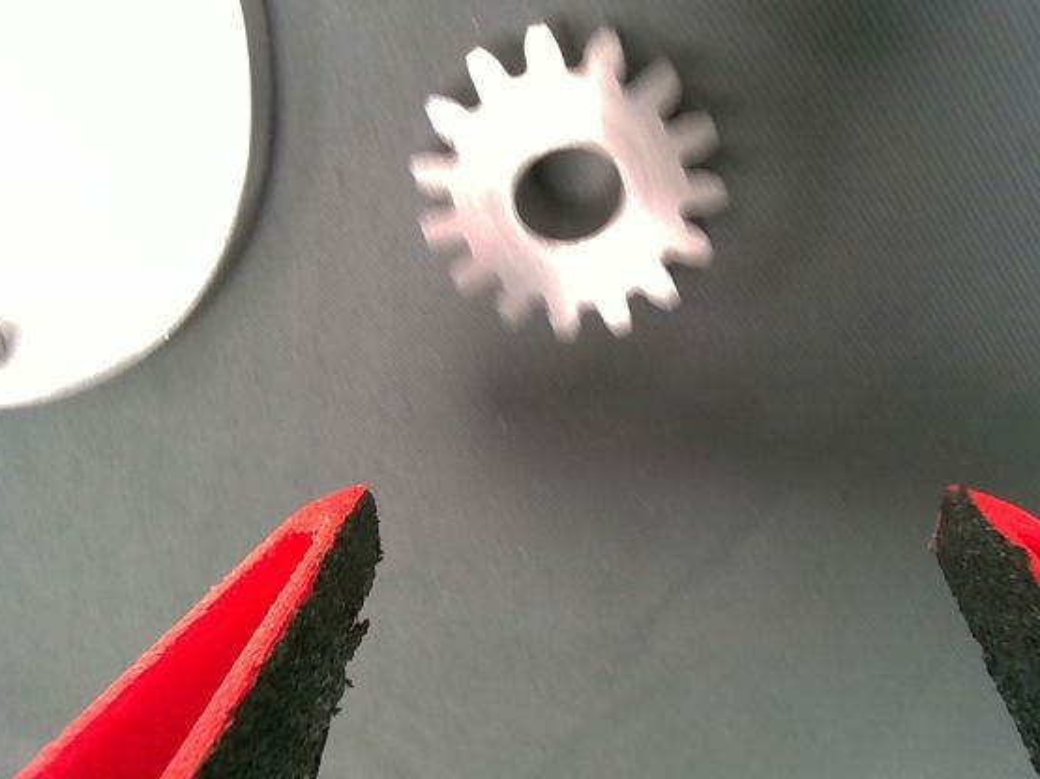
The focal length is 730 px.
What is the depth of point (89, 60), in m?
0.103
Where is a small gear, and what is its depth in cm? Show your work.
Position in the image: (549, 109)
Opposite edges: (546, 27), (588, 307)
Size in pixels = √((588 - 546)² + (307 - 27)²) = 283 px
True size ≈ 4.2 cm
Distance from the camera = focal length · true size / size in pixels = 730 · 4.2 / 283 = 10.8 cm
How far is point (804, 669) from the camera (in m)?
0.176
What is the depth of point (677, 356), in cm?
13.3
